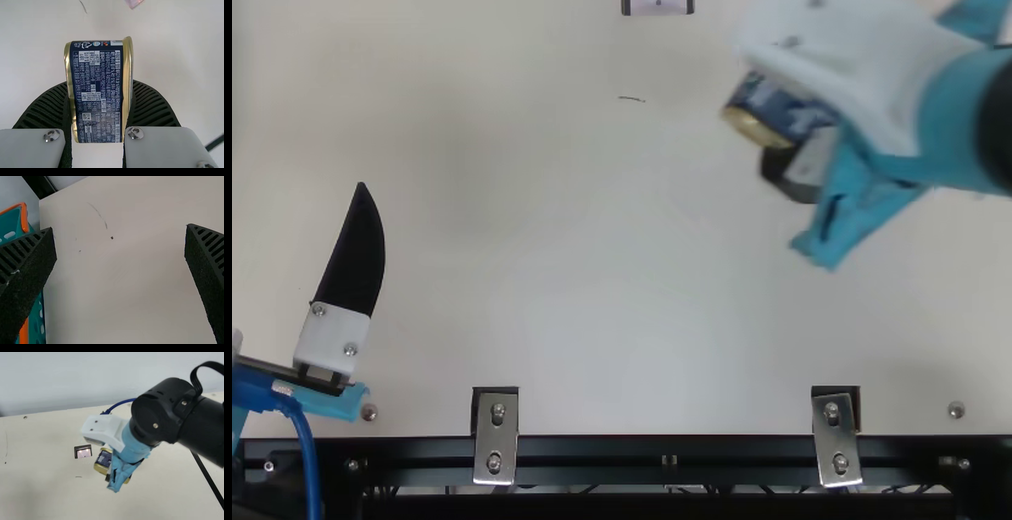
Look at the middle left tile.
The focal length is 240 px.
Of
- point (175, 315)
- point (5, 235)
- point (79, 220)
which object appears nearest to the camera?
point (175, 315)

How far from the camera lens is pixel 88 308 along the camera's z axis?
334 mm

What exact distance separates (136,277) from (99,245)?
96 mm

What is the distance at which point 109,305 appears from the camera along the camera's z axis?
325 mm

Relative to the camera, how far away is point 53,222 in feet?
1.58

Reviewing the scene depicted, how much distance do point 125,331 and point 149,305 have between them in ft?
0.14

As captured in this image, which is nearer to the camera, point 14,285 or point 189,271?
point 14,285

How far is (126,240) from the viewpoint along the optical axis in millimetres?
380

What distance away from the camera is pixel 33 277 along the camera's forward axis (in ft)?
0.37

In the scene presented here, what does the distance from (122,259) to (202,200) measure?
16.4 cm

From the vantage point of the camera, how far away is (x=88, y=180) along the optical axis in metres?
0.53

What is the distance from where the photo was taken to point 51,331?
336 millimetres

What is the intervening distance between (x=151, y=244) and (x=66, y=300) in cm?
14.9

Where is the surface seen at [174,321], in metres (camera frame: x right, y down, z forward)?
(0.073, 0.070, 0.278)

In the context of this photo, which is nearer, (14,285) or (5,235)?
(14,285)

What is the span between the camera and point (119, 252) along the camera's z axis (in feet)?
1.22

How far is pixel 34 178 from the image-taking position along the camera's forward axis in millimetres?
526

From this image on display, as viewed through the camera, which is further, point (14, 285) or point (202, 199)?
point (202, 199)

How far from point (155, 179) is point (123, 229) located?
5.16 inches

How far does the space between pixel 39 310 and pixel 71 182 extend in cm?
35.3

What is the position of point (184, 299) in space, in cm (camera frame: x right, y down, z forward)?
(8.8, 4.7, 28.7)

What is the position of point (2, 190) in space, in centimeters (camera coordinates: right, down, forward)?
(-25.9, -16.6, 57.1)

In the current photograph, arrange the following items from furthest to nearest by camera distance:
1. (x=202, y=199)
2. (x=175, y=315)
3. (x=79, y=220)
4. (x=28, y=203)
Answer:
(x=28, y=203), (x=79, y=220), (x=202, y=199), (x=175, y=315)
